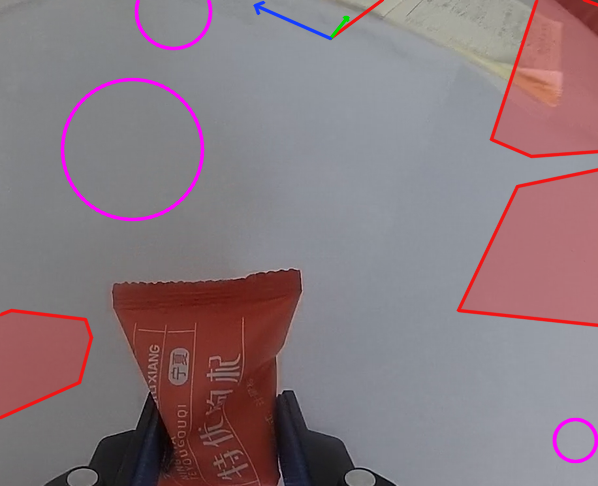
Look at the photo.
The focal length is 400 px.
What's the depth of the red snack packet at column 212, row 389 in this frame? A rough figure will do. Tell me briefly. It's about 10 cm away.
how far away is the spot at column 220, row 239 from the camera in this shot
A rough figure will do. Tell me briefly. The spot at column 220, row 239 sits about 19 cm away.
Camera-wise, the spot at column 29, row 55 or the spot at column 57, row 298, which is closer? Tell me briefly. I'd say the spot at column 57, row 298.
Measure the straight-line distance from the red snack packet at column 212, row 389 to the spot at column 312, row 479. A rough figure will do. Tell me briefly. Estimated: 4 cm.
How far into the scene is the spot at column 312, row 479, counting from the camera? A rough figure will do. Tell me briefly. Roughly 7 cm.
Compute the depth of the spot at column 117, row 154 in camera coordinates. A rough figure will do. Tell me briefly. 21 cm.
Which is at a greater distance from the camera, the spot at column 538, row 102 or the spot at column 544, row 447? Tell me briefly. I think the spot at column 538, row 102.
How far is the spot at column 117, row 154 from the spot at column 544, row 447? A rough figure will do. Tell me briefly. I get 27 cm.
